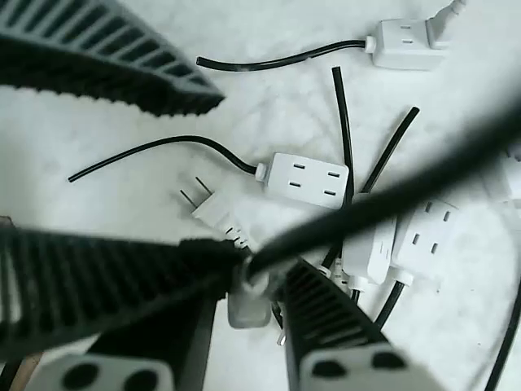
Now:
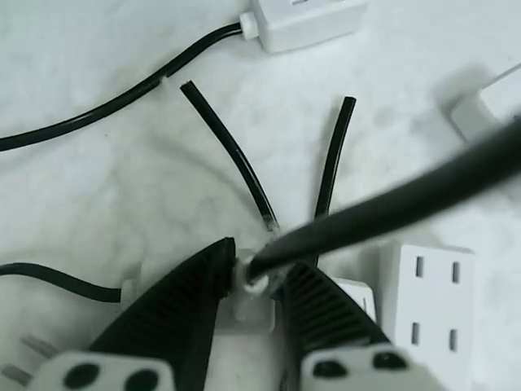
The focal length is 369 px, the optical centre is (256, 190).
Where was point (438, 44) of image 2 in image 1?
[476, 96]
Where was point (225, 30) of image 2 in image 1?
[353, 42]
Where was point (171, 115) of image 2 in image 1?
[304, 82]
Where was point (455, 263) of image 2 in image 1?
[448, 212]
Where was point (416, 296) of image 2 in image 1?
[422, 221]
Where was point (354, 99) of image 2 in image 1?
[418, 110]
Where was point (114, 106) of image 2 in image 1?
[273, 64]
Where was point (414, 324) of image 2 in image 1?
[416, 235]
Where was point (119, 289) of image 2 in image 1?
[250, 170]
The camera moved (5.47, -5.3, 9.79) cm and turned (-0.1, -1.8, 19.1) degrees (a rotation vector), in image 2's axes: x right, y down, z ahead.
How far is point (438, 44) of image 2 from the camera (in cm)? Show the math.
In image 1: (476, 96)
Lens distortion: small
With the camera's turn undone = (476, 96) rotated by (0.1, 1.8, -19.1) degrees = (448, 24)
Disparity in y = 24 - 44 = -20 px
Pixels from centre = 24 - 190 = -166 px
Depth = (focal length * move down - pixels from centre * move ahead) / disparity = (369 * (-5.3) - (-166) * 9.79) / (-20) = (-1955.7 - (-1625.14)) / (-20) = -330.56 / (-20) = 16.5 cm
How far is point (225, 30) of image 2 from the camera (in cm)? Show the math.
In image 1: (353, 42)
Lens distortion: small
With the camera's turn undone = (353, 42) rotated by (0.1, 1.8, -19.1) degrees = (311, 15)
Disparity in x = 311 - 225 = 86 px
Pixels from centre = 311 - 256 = 55 px
Depth = (focal length * move right - pixels from centre * move ahead) / disparity = (369 * 5.47 - 55 * 9.79) / 86 = (2018.43 - 538.45) / 86 = 1479.98 / 86 = 17.2 cm
